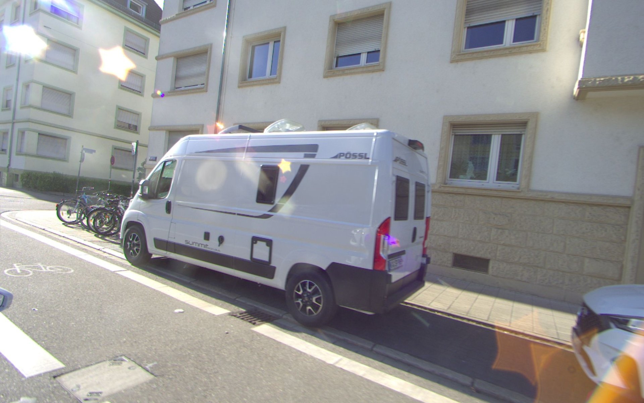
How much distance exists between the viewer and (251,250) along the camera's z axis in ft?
15.7

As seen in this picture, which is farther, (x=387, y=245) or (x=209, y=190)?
(x=209, y=190)

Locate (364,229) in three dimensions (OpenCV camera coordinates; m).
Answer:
(0.47, 0.21, 3.85)

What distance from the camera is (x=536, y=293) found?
6.92 meters

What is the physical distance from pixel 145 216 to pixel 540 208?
792 cm

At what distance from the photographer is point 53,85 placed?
23.0 meters

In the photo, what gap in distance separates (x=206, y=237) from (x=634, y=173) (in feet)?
25.6

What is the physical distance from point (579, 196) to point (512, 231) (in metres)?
1.35

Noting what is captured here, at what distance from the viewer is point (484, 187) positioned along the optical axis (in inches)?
303

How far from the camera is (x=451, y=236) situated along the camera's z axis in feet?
25.8

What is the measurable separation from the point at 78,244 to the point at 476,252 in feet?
29.8

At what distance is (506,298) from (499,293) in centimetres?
34

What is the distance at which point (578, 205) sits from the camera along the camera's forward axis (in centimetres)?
662

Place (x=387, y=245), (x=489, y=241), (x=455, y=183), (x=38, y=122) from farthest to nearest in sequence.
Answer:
(x=38, y=122) > (x=455, y=183) > (x=489, y=241) > (x=387, y=245)

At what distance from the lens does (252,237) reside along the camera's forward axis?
4744 millimetres

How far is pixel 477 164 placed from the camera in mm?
8091

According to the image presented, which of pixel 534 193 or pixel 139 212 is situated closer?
pixel 139 212

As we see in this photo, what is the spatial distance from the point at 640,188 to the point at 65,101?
31022 mm

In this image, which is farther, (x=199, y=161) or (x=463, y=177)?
(x=463, y=177)

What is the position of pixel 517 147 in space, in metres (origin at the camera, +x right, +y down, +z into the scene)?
(4.55, -1.41, 7.75)

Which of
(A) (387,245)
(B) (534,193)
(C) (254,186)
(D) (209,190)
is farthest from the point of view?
(B) (534,193)

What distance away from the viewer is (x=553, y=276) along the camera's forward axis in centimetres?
679

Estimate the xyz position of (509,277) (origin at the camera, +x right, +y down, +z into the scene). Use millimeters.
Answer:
(4041, 1390, 7181)
